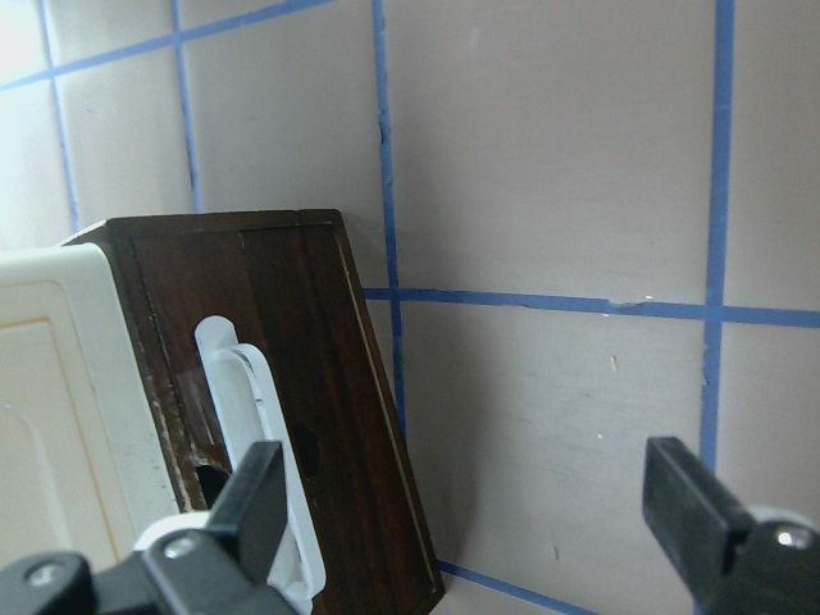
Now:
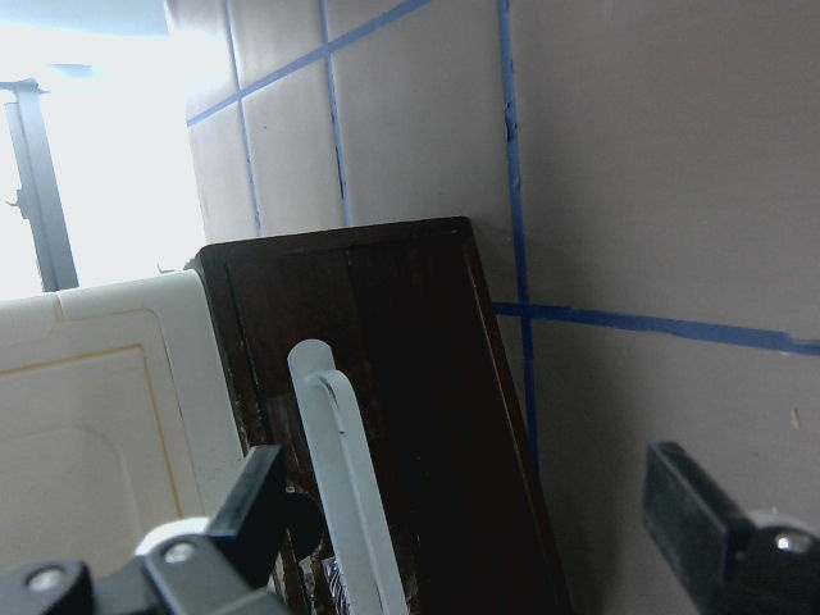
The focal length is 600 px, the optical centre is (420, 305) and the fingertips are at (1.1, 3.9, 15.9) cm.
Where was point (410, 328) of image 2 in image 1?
[298, 309]
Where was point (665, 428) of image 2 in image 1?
[518, 384]
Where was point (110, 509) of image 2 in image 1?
[28, 488]
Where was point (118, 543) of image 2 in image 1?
[38, 523]
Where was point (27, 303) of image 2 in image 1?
out of view
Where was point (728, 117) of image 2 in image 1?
[569, 136]
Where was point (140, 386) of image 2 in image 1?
[50, 360]
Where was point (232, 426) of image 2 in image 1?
[144, 400]
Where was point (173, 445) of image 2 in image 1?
[88, 421]
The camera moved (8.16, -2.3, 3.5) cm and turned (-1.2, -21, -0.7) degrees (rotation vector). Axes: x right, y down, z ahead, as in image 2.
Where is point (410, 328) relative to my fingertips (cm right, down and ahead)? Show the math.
In image 1: (298, 309)
Lens distortion: small
With the camera's turn undone = (298, 309) rotated by (1.2, 21, 0.7) degrees = (521, 296)
Disparity in x = 521 - 410 = 111 px
Pixels from centre = 521 - 420 = 101 px
Depth = (focal length * move right - pixels from centre * move ahead) / disparity = (600 * 8.16 - 101 * 3.5) / 111 = (4896 - 353.5) / 111 = 4542.5 / 111 = 40.9 cm
Right of the camera = (x - centre x) * depth / focal length = (410 - 420) * 40.9 / 600 = -0.7 cm
Down from the camera = (y - centre y) * depth / focal length = (328 - 305) * 40.9 / 600 = 1.6 cm
Offset = (right, down, depth) - fingertips = (-0.7, 1.6, 40.9) - (1.1, 3.9, 15.9) = (-1.8, -2.3, 25.0) cm
Between the fingers? no
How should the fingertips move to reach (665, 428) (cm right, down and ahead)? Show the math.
In image 1: (518, 384)
Lens distortion: small
With the camera's turn undone = (518, 384) rotated by (1.2, 21, 0.7) degrees = (768, 384)
Disparity in x = 768 - 665 = 103 px
Pixels from centre = 768 - 420 = 348 px
Depth = (focal length * move right - pixels from centre * move ahead) / disparity = (600 * 8.16 - 348 * 3.5) / 103 = (4896 - 1218) / 103 = 3678 / 103 = 35.7 cm
Right of the camera = (x - centre x) * depth / focal length = (665 - 420) * 35.7 / 600 = 14.6 cm
Down from the camera = (y - centre y) * depth / focal length = (428 - 305) * 35.7 / 600 = 7.3 cm
Offset = (right, down, depth) - fingertips = (14.6, 7.3, 35.7) - (1.1, 3.9, 15.9) = (13.5, 3.4, 19.8) cm
Between the fingers? no
